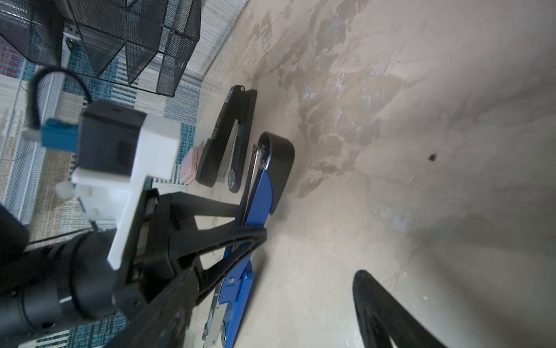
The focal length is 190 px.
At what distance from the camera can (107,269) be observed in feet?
0.433

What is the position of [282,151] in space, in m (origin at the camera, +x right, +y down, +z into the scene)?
(0.005, -0.014, 0.146)

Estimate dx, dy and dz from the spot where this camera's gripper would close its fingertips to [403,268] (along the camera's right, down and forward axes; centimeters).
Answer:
(7.4, 0.1, 1.6)

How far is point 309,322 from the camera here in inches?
6.33

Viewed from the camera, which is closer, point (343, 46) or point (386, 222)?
point (386, 222)

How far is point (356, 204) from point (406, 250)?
39mm

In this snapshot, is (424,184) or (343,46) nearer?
(424,184)

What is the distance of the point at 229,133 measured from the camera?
290 millimetres

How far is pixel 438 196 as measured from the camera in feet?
0.332

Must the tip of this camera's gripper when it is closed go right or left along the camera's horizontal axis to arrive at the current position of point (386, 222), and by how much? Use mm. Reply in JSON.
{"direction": "right", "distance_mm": 70}

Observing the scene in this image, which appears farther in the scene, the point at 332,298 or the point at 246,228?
the point at 246,228

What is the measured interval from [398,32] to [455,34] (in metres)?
0.034

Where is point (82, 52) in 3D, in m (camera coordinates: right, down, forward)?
(-0.561, -0.327, 0.569)

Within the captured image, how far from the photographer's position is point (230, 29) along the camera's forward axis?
1.505 feet

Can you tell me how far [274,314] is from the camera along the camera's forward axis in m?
0.200

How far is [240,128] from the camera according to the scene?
0.310 meters

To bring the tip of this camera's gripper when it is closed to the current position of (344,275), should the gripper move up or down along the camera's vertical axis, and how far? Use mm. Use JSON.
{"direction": "down", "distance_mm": 19}

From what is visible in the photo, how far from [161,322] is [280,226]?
148mm

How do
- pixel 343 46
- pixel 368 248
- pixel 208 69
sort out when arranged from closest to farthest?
pixel 368 248, pixel 343 46, pixel 208 69

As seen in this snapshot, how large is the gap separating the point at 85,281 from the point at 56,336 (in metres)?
0.713

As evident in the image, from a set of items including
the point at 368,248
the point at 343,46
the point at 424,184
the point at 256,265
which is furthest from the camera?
the point at 256,265

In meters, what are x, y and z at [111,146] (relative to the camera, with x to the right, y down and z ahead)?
(-0.086, -0.012, 0.102)

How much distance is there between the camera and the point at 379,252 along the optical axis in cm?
12.2

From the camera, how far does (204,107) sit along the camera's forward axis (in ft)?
1.939

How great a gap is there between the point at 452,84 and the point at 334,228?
0.356 ft

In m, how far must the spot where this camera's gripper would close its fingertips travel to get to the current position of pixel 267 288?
0.139

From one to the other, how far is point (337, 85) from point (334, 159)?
6.0 centimetres
